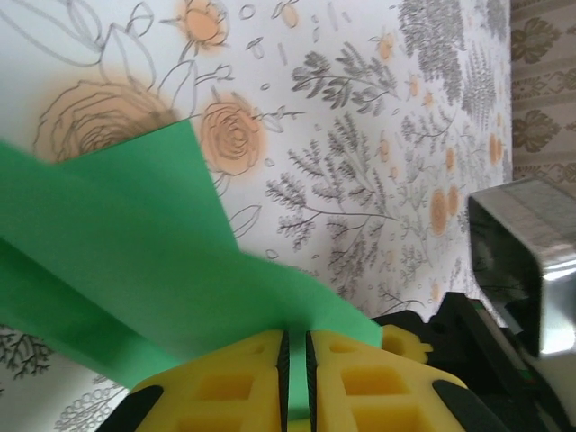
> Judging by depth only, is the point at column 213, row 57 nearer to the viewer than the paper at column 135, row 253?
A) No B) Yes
A
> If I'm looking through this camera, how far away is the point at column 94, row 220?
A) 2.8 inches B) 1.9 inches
A
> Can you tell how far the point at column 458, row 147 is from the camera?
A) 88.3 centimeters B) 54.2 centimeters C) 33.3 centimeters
C
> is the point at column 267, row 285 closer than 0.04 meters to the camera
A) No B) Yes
A
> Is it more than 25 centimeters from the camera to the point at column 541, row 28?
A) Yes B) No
A
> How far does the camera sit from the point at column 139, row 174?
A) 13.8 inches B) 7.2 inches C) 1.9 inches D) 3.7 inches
D
